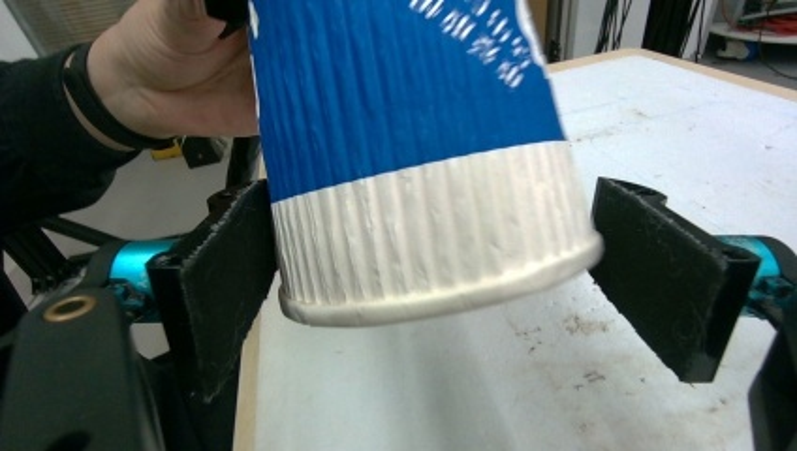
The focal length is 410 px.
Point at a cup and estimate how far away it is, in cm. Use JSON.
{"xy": [423, 226], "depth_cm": 8.4}
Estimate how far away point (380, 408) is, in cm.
19.6
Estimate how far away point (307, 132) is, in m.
0.091
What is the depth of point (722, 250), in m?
0.070
